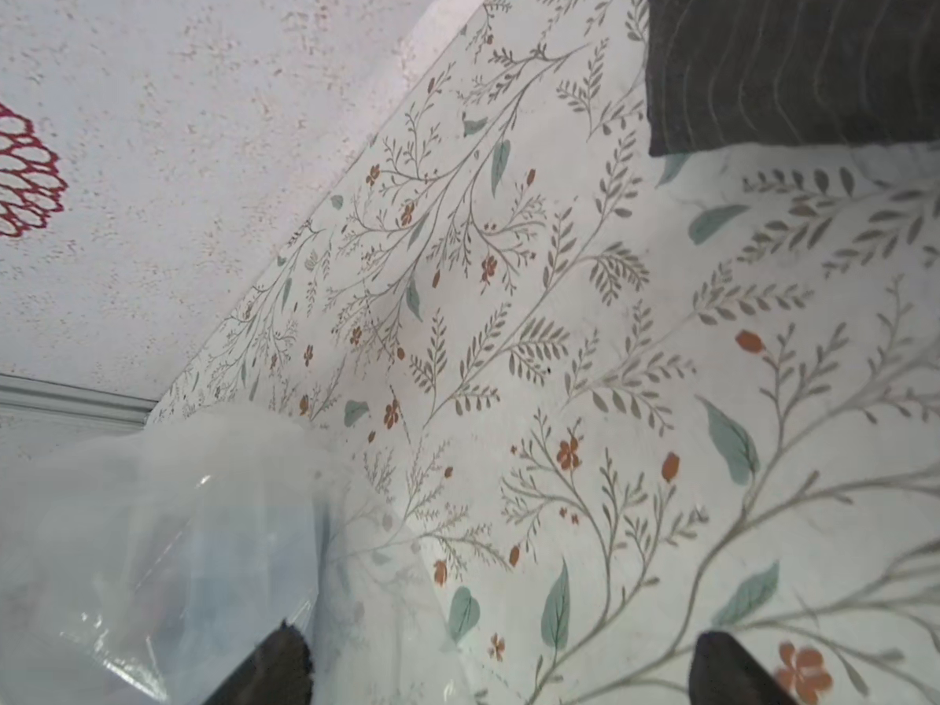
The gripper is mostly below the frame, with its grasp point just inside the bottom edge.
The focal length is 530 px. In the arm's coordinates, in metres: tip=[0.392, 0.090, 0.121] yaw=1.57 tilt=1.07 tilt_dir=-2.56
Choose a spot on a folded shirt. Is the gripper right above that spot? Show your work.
Folded shirt: pixel (936, 26)
Where the gripper would land: (750, 628)
Offset right in the image ≈ 0.084 m
Offset up in the image ≈ 0.143 m
Image right, in the arm's axes = (cos(yaw), sin(yaw)) = (cos(1.57), sin(1.57)) = (0.001, 1.000)
Image up, in the arm's axes = (-sin(yaw), cos(yaw)) = (-1.000, 0.001)
Move = offset right × image right + offset up × image up = 0.084 × (0.001, 1.000) + 0.143 × (-1.000, 0.001) = (-0.143, 0.084) m
Target = tip + move = (0.392, 0.090) + (-0.143, 0.084) = (0.249, 0.174) m
Length of the move = √((-0.143)² + 0.084²) = 0.166 m
Lined up (within 0.02 m)? 0.166 ≥ 0.02, so no
